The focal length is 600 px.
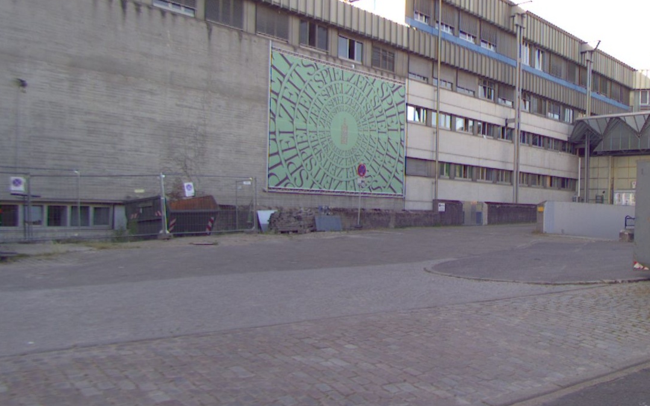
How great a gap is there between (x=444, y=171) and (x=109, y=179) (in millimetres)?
20612

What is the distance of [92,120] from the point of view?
2318cm

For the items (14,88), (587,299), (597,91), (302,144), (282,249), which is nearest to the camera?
(587,299)

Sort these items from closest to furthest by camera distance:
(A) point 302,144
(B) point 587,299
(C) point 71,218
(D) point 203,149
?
(B) point 587,299, (C) point 71,218, (D) point 203,149, (A) point 302,144

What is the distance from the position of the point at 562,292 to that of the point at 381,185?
73.9 ft

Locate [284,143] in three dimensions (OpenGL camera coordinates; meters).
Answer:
(-1.80, 2.66, -28.64)

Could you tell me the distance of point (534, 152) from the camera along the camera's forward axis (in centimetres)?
4401

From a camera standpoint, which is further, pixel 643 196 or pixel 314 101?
pixel 314 101

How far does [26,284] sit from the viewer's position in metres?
10.4

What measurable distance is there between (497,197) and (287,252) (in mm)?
27614

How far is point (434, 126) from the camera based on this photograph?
119ft

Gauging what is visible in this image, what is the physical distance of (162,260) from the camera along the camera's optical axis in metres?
13.9

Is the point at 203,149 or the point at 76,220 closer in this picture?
the point at 76,220

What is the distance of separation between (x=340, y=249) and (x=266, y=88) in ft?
40.4

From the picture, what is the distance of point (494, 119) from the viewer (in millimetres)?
40419

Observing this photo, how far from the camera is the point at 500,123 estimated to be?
4148cm

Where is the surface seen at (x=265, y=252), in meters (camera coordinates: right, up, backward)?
(-1.53, -1.26, -16.26)

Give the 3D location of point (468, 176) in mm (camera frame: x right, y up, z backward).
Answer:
(9587, 1749, -38976)

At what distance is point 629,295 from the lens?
33.2 ft

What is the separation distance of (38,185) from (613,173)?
4236 centimetres

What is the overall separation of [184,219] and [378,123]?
1493 centimetres

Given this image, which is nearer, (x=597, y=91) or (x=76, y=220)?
(x=76, y=220)

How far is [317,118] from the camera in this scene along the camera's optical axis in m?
29.9
